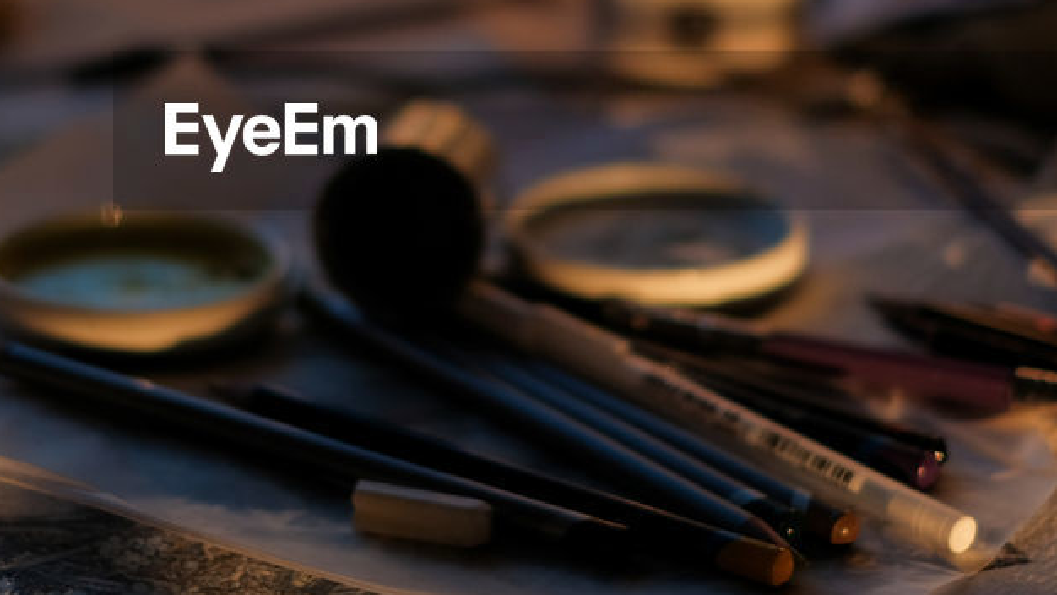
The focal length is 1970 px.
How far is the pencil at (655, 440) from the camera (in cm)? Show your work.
Edges: (489, 359), (853, 544)
Physical size across the line of sight: about 10.5 cm
Size in pixels = sqrt((853 - 489)^2 + (544 - 359)^2) = 408 px
Depth = focal length * physical size / size in pixels = 1970 * 10.5 / 408 = 50.7 cm
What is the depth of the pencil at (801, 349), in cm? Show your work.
Edges: (594, 318), (1014, 394)
Physical size across the line of sight: about 12.2 cm
Size in pixels = sqrt((1014 - 594)^2 + (394 - 318)^2) = 427 px
Depth = focal length * physical size / size in pixels = 1970 * 12.2 / 427 = 56.3 cm
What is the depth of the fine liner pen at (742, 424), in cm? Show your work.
Edges: (465, 290), (976, 551)
Physical size across the line of sight: about 15.2 cm
Size in pixels = sqrt((976 - 465)^2 + (551 - 290)^2) = 574 px
Depth = focal length * physical size / size in pixels = 1970 * 15.2 / 574 = 52.2 cm
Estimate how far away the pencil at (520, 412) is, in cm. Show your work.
Edges: (303, 296), (785, 544)
Physical size across the line of sight: about 14.4 cm
Size in pixels = sqrt((785 - 303)^2 + (544 - 296)^2) = 542 px
Depth = focal length * physical size / size in pixels = 1970 * 14.4 / 542 = 52.3 cm
